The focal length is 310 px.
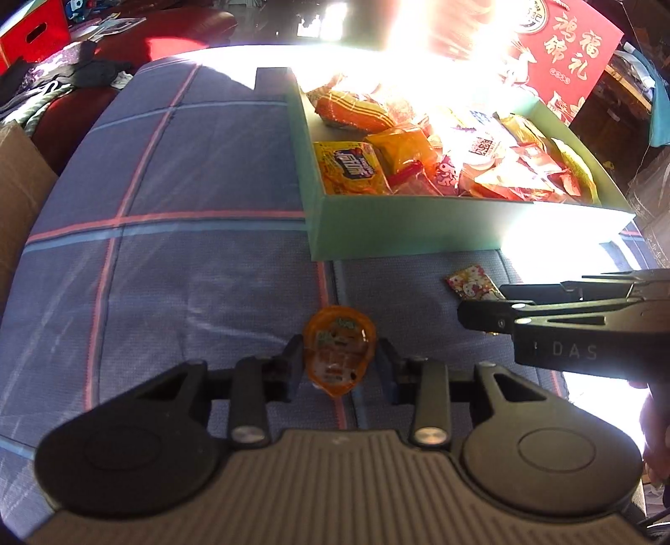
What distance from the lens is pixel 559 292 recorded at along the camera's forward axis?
175mm

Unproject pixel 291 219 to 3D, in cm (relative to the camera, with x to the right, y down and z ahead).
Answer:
(-3.3, -3.5, 21.7)

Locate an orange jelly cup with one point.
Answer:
(337, 348)

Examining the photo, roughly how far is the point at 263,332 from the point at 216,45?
3.643 feet

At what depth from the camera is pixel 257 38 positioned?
6.173 ft

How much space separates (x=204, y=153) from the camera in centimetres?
24.3

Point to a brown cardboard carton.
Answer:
(17, 189)

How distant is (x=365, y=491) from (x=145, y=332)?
0.546 ft

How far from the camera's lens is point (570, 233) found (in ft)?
0.79

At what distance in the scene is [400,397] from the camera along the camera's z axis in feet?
0.32

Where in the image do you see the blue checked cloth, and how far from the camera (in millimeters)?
(189, 260), 188 millimeters

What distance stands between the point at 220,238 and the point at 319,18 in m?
3.35

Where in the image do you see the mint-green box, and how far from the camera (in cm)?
(419, 227), 18.9 cm

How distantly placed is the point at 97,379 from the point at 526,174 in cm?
39.1

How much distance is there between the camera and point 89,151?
0.779 feet

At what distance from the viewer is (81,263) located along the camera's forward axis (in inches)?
6.81

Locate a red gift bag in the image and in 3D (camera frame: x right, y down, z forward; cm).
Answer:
(565, 55), at (33.3, -31.3, 28.0)

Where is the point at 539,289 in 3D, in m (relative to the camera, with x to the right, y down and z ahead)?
(0.133, 0.013, 0.176)

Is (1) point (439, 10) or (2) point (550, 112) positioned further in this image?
(2) point (550, 112)

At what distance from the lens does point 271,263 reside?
0.644 feet

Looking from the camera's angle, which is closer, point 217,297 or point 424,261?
point 217,297

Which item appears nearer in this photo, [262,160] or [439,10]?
[262,160]
